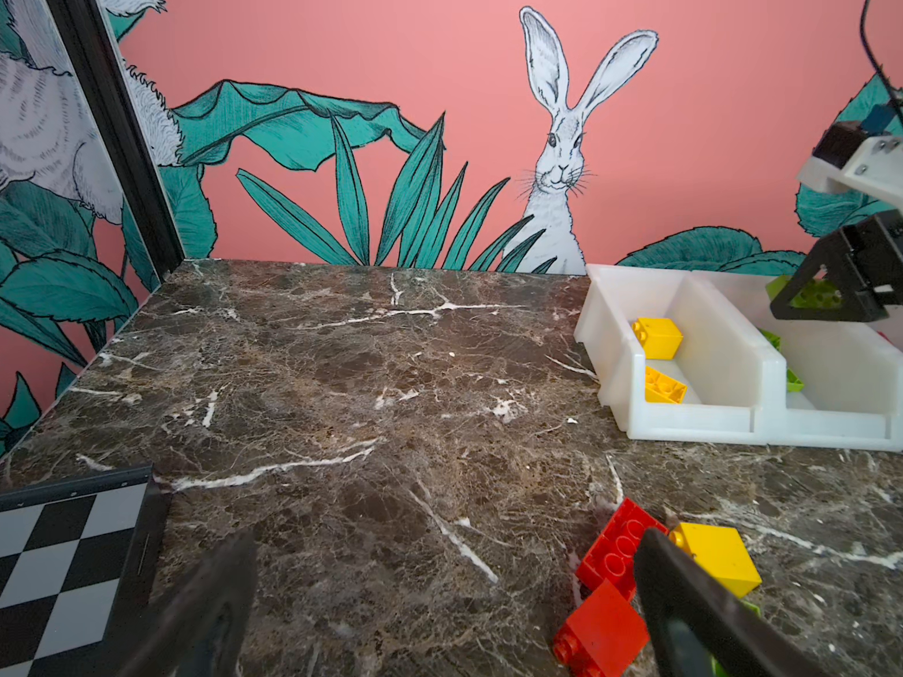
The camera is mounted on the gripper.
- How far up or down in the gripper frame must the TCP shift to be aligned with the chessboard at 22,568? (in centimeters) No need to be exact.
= 11 down
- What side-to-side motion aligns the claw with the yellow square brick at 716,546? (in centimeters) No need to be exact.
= 18 to the right
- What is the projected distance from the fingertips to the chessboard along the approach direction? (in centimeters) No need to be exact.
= 7
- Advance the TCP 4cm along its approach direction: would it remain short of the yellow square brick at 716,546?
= yes
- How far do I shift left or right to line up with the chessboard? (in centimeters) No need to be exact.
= 23 to the left
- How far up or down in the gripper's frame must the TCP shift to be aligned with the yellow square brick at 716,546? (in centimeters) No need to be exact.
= 14 down
